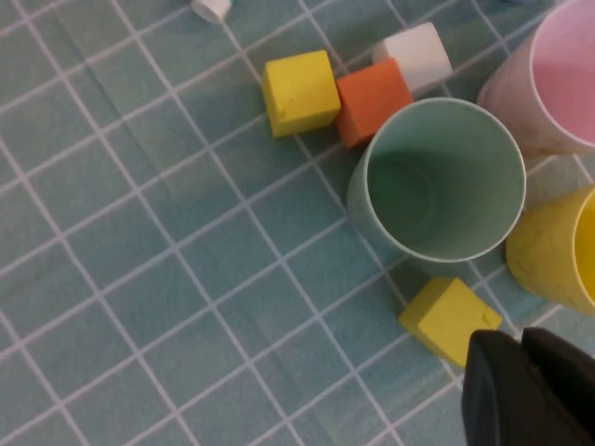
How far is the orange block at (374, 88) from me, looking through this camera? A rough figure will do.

31 cm.

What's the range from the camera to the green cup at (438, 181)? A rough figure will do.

33 cm.

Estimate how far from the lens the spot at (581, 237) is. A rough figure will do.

31 cm.

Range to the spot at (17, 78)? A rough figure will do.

32 cm.

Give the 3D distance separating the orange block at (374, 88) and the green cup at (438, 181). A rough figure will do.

7 cm.

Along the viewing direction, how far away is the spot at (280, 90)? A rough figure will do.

30 cm.

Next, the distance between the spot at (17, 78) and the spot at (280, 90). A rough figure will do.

15 cm.

